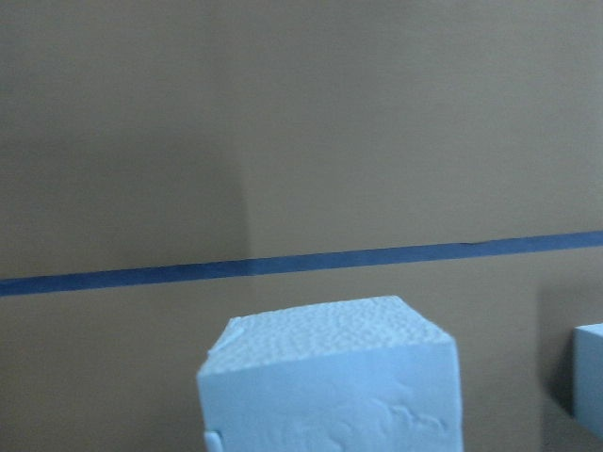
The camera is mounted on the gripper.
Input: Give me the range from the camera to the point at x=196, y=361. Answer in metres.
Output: Approximately 0.251 m
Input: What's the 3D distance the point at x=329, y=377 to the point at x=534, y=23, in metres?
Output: Approximately 0.255 m
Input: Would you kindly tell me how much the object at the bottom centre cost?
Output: Sorry, the photo can't tell me its price.
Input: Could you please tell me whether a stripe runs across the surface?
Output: Yes, a stripe runs across the surface.
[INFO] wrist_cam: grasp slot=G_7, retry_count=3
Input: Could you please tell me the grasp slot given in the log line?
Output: The grasp slot is G_7.
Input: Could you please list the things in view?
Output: Two pale blocks, a blue line, a brownish-grey surface.
